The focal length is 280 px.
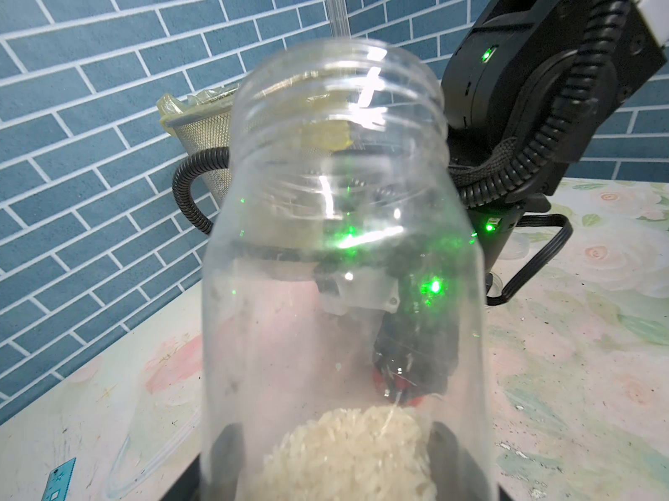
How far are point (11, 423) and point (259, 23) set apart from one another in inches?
31.65

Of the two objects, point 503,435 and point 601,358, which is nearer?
point 503,435

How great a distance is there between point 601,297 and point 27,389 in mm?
872

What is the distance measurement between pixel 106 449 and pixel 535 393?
0.50 m

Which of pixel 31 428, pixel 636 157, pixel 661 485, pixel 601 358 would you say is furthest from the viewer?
pixel 636 157

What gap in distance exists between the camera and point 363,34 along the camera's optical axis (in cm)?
74.4

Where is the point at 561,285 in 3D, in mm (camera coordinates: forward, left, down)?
(363, -294, 44)

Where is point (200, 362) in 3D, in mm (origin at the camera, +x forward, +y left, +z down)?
(412, 201, 158)

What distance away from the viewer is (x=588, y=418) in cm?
24.6

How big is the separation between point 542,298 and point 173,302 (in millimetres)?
609

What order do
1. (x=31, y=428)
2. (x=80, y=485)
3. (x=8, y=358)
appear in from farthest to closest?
(x=8, y=358) > (x=31, y=428) > (x=80, y=485)

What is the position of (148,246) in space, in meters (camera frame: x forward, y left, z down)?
(0.557, 0.369, -0.007)

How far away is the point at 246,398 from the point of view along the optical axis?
6.0 centimetres

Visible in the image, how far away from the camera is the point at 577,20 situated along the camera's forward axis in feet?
0.38

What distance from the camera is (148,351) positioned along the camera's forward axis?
0.46 m

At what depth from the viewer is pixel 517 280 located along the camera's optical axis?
0.17m

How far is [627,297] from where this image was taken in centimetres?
32.9

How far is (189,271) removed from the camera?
0.62m

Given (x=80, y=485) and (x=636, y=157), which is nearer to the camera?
(x=80, y=485)

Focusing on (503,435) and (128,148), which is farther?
(128,148)

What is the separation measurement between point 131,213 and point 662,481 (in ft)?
2.44

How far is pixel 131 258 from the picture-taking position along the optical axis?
1.768 ft

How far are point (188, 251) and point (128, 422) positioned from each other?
0.33 metres
